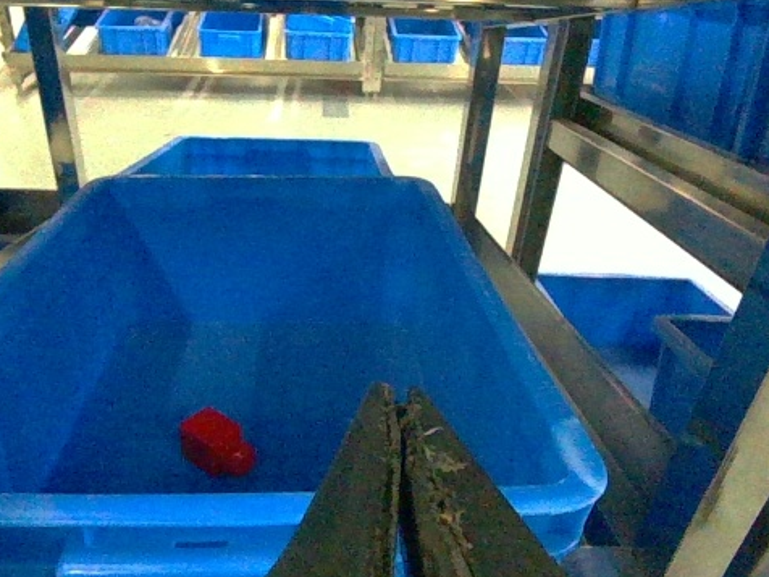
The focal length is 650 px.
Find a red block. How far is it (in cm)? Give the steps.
Pixel: (214, 445)
Edges: (196, 412), (232, 475)
Size in pixels = √((232 − 196)² + (475 − 412)²) = 73 px
Actual size ≈ 5.5 cm
Depth = focal length × actual size / size in pixels = 650 × 5.5 / 73 = 49.0 cm
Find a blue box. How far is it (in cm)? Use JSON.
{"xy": [10, 469], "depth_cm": 40.3}
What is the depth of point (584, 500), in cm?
24.5
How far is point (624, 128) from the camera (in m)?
0.840
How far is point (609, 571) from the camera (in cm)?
41.6
